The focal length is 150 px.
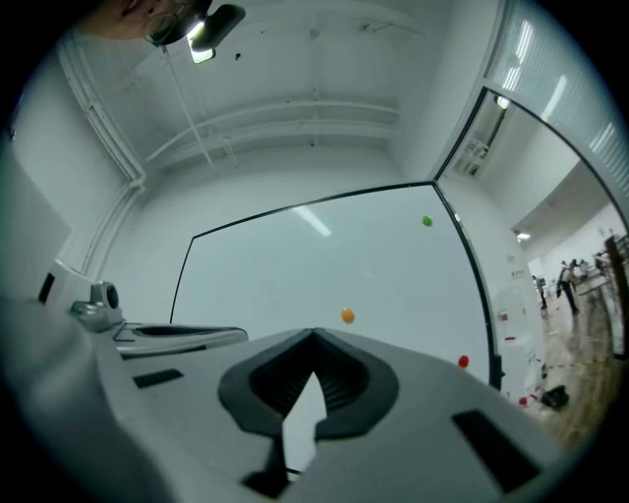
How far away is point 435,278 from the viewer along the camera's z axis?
30.8cm

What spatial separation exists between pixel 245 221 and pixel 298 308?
44.7 cm

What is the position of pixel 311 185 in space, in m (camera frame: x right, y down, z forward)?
(-0.050, -0.670, 1.406)

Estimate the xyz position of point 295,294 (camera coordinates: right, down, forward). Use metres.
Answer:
(-0.057, 0.116, 0.399)

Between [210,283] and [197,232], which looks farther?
[197,232]

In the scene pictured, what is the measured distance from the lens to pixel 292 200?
130.7cm

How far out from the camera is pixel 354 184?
4.633ft

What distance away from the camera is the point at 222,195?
1387 mm

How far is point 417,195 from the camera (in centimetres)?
42.3

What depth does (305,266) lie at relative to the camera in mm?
427

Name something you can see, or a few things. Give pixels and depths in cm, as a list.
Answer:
- green magnet [428, 221]: 37.2 cm

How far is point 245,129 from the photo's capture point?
1.368 meters

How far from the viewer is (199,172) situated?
164.1 cm

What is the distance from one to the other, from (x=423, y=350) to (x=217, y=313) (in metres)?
0.613

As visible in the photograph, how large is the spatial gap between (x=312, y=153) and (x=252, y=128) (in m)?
0.804

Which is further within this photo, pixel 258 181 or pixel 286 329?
pixel 258 181

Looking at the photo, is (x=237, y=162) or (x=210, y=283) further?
(x=237, y=162)

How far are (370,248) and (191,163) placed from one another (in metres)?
2.968
